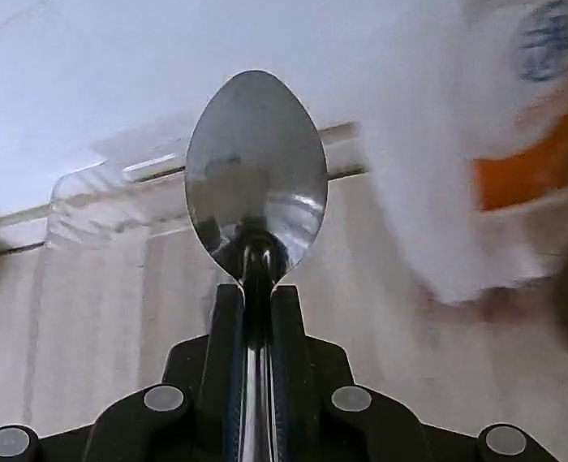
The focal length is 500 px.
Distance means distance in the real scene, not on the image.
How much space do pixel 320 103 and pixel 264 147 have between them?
21.7cm

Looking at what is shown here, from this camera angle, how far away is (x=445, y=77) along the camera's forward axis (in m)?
0.223

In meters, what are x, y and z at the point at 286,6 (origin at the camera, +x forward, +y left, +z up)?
(0.265, -0.002, 0.127)

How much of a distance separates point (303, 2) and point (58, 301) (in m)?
0.378

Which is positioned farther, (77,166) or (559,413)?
(77,166)

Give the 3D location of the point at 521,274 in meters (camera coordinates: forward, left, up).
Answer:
(0.248, -0.128, -0.026)

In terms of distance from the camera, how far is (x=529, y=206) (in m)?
0.238

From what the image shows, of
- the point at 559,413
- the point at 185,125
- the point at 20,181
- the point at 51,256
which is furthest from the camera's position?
the point at 51,256

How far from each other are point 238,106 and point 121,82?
20.7 cm

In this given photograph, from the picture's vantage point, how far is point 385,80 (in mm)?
255

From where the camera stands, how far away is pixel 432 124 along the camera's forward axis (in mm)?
239

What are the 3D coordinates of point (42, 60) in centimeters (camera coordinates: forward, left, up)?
(28.5, 15.7, 10.8)

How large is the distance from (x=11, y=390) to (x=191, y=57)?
0.389 m

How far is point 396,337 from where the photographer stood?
344 millimetres

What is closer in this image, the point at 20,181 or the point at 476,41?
the point at 476,41

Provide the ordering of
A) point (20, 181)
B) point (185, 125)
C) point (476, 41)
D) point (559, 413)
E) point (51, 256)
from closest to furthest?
point (476, 41)
point (559, 413)
point (185, 125)
point (20, 181)
point (51, 256)

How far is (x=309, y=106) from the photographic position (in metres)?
0.346

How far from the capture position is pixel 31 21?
0.833 feet

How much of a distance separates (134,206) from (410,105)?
0.915 feet

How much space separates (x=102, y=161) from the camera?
38.9 cm

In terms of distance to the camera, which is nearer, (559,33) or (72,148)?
(559,33)

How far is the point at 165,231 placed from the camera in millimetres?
452

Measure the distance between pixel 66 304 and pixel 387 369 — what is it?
0.316 meters
